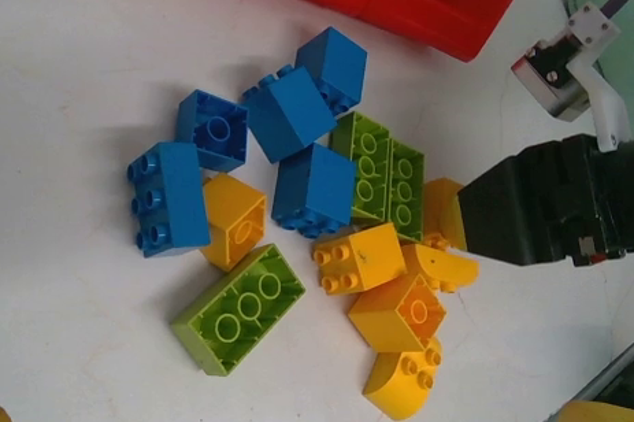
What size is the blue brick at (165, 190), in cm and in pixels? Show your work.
True size: about 4.9 cm
Edge pixels: (159, 143), (175, 253)
Apparent size = sqrt((175 - 159)^2 + (253 - 143)^2) = 111 px
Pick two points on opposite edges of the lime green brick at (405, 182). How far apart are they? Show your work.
True size: about 6.4 cm
Edge pixels: (404, 240), (406, 145)
Apparent size = sqrt((406 - 404)^2 + (240 - 145)^2) = 95 px
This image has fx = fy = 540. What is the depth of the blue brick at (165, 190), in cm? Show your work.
Depth = focal length * true size / apparent size = 540 * 4.9 / 111 = 23.8 cm
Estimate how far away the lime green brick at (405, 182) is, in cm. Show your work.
Depth = focal length * true size / apparent size = 540 * 6.4 / 95 = 36.4 cm
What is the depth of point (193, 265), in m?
0.271
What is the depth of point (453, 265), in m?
0.345
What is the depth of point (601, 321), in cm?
51.9
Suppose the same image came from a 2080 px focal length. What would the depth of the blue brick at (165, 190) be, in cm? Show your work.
Depth = focal length * true size / apparent size = 2080 * 4.9 / 111 = 91.8 cm
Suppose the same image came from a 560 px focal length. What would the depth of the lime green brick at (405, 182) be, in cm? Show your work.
Depth = focal length * true size / apparent size = 560 * 6.4 / 95 = 37.7 cm
